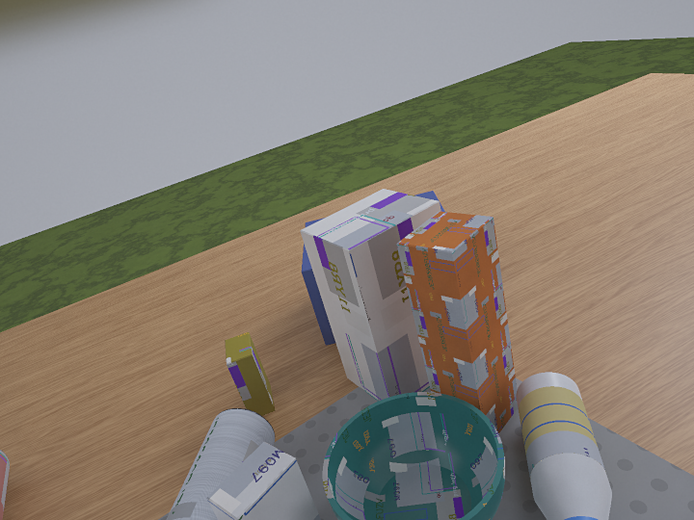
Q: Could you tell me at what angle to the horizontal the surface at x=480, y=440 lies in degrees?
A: Approx. 72°.
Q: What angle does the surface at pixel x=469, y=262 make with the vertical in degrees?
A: Approx. 0°.
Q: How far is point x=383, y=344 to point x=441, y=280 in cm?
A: Approx. 10.5 centimeters.
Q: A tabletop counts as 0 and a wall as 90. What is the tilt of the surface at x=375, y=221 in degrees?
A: Approx. 0°.
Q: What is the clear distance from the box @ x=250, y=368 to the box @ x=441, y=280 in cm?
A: Approx. 15.8 centimeters.
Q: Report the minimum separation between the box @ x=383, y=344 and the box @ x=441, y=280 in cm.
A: Approx. 3.0 centimeters.
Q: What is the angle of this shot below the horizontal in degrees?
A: Approx. 26°.
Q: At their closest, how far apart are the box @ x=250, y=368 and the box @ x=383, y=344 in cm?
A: Approx. 7.4 centimeters.
